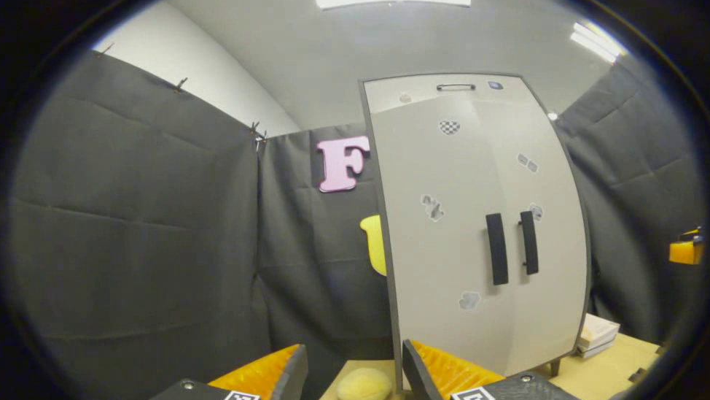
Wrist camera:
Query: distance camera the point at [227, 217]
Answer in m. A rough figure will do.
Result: ~0.94 metres
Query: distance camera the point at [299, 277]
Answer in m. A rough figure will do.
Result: ~1.01 metres
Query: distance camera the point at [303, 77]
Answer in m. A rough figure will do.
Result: ~2.35 metres
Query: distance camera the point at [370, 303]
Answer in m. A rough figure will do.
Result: ~0.95 metres
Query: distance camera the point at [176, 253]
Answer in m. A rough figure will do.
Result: ~0.62 metres
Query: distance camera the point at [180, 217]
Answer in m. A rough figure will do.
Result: ~0.69 metres
